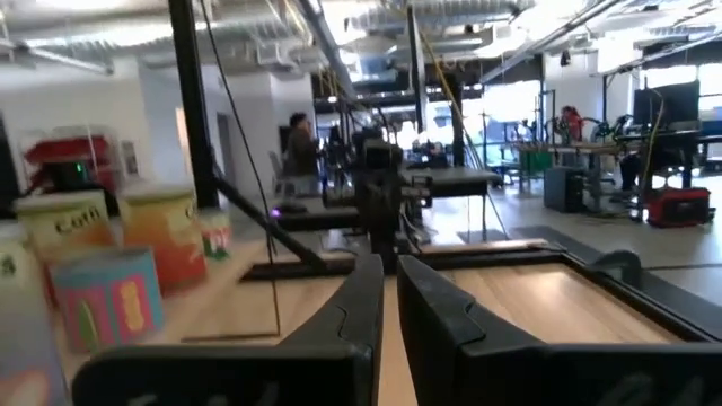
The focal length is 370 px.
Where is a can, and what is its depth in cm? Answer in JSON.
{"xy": [159, 213], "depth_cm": 32.5}
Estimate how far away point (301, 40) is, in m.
5.00
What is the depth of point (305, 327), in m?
0.06
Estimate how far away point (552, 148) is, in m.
5.55
